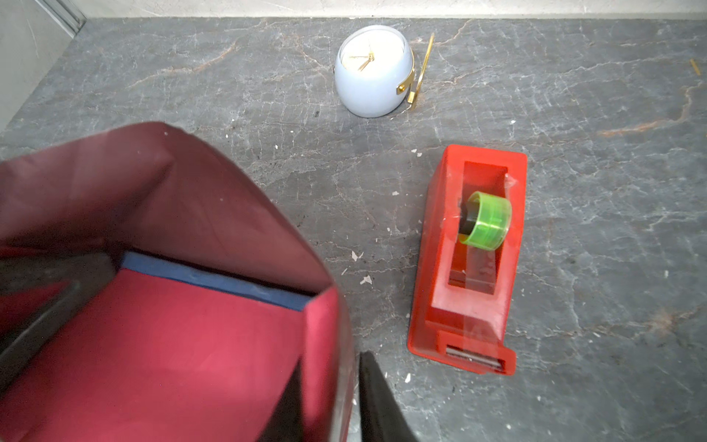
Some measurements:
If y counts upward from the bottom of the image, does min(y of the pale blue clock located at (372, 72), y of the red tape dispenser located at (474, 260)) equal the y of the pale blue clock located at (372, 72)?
no
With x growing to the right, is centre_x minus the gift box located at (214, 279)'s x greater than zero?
yes
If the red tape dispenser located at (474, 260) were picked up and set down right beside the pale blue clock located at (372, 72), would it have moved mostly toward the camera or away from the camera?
away from the camera
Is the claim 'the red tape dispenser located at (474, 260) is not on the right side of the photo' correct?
no
